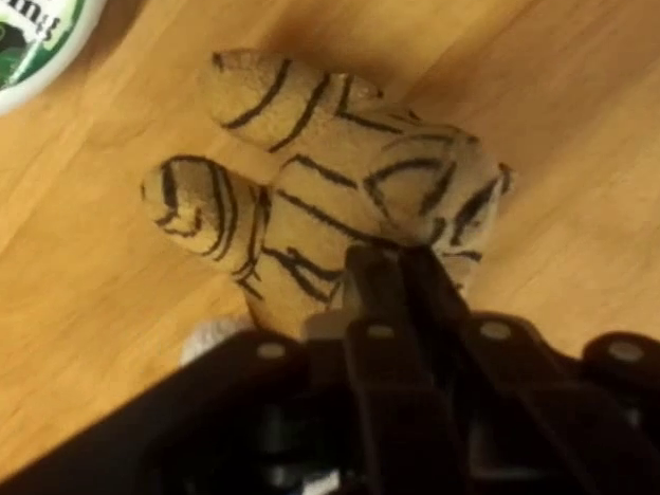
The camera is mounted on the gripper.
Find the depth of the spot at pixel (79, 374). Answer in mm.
327
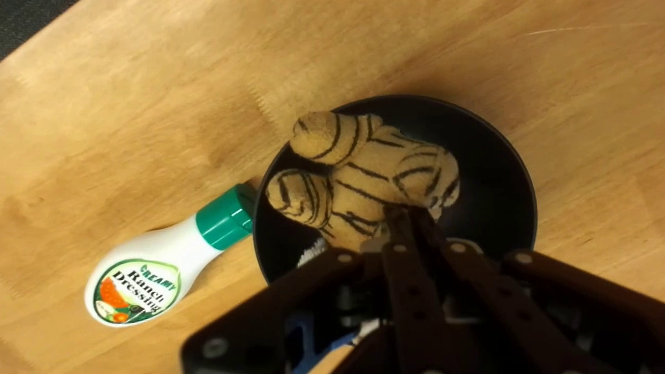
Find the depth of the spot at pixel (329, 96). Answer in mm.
273
